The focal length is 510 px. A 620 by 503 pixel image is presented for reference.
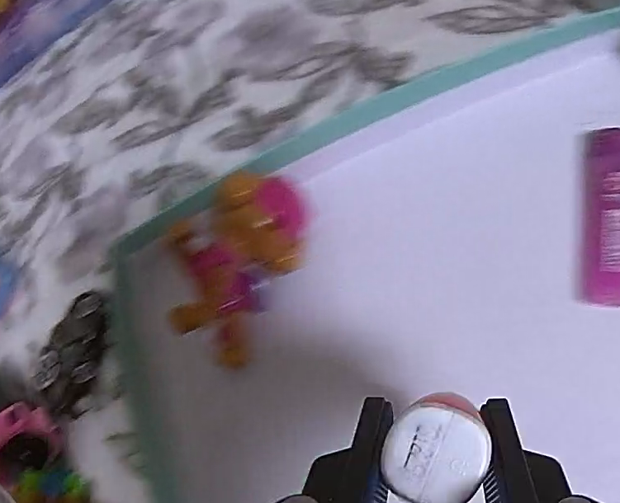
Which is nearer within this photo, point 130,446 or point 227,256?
point 227,256

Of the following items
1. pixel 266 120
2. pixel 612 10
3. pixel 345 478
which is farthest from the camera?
pixel 266 120

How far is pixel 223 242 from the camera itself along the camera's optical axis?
0.21m

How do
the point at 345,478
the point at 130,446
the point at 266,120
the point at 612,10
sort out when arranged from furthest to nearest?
the point at 266,120
the point at 130,446
the point at 612,10
the point at 345,478

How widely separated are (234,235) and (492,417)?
0.463 ft

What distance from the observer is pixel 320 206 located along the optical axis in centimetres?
24.1

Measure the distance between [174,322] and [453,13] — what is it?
22.0cm

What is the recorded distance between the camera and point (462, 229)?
210 mm

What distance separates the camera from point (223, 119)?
29.1 cm

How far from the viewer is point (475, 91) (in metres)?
0.22

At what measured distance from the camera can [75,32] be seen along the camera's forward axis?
1.387ft

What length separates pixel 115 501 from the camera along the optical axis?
237 mm

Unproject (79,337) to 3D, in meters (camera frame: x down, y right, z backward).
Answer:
(0.044, -0.127, -0.254)

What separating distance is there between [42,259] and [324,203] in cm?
21.1

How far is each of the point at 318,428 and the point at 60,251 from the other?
215 mm

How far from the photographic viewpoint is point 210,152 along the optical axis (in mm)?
285

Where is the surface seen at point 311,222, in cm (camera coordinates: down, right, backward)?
(-1.4, 0.1, -24.0)

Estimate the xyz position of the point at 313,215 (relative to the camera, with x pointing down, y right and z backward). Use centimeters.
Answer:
(-1.7, 0.1, -24.1)

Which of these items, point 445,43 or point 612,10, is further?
point 445,43

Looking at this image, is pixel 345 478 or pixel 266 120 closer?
pixel 345 478

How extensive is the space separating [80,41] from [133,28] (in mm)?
77

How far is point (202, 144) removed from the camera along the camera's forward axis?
28.9 cm

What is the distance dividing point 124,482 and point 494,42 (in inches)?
12.01
